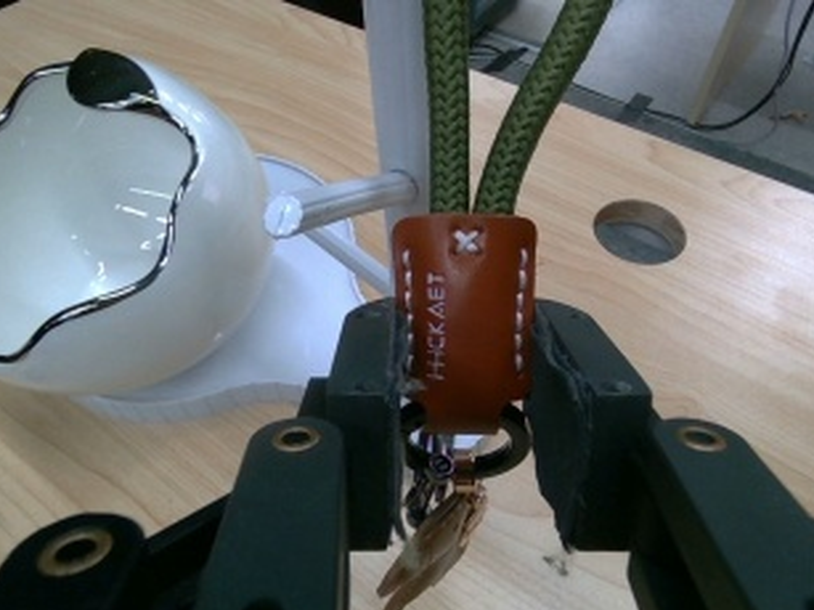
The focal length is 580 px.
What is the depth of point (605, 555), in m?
0.215
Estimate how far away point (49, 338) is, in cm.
18.1
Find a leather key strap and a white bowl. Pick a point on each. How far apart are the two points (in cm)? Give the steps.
Leather key strap: at (462, 255), depth ≈ 9.2 cm
White bowl: at (94, 242), depth ≈ 27.4 cm
Gap across the image ≈ 16.4 cm
Depth gap = 27.4 - 9.2 = 18.2 cm
Distance = sqrt(gap across the image^2 + depth gap^2) = sqrt(16.4^2 + 18.2^2) = 24.5 cm
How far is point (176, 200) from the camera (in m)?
0.187
